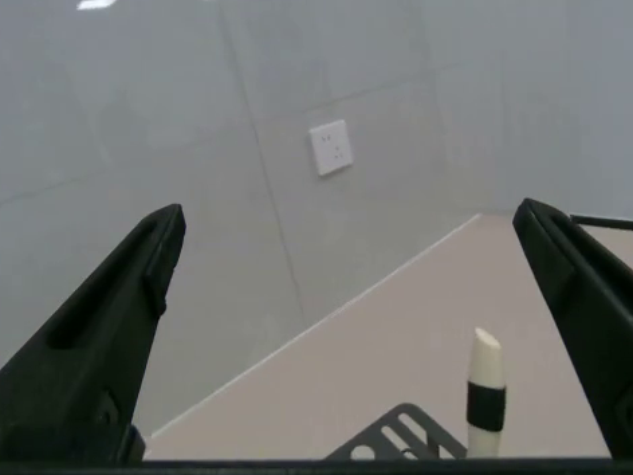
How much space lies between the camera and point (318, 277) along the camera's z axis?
849 millimetres

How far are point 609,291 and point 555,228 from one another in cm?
2.6

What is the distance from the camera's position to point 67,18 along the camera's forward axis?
541 millimetres

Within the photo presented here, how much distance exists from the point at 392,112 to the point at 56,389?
952 mm

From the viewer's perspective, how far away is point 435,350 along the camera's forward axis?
721mm

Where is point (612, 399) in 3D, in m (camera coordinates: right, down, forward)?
(0.060, 0.033, 0.087)

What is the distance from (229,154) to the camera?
2.314 ft

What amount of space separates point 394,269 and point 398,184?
19.4cm

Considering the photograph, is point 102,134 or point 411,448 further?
point 102,134

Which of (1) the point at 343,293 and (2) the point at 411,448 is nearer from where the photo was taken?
(2) the point at 411,448

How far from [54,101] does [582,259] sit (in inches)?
23.95

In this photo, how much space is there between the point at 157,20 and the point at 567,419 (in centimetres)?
75.5

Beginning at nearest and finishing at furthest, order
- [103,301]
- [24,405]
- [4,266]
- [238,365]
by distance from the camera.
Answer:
[24,405]
[103,301]
[4,266]
[238,365]

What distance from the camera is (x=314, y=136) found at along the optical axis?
82.1cm

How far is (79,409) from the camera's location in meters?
0.069

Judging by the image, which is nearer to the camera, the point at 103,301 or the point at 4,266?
the point at 103,301

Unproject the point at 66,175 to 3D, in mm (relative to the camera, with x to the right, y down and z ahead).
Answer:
(-314, -78, 554)

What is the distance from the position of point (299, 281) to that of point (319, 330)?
4.49 inches

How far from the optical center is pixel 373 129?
0.928 m

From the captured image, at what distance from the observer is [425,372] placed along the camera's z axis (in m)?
0.674

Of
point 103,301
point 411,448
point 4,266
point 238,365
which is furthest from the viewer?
point 238,365

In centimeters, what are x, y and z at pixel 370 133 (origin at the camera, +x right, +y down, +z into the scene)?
(11.5, -21.8, 92.3)

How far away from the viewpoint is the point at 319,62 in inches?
32.14
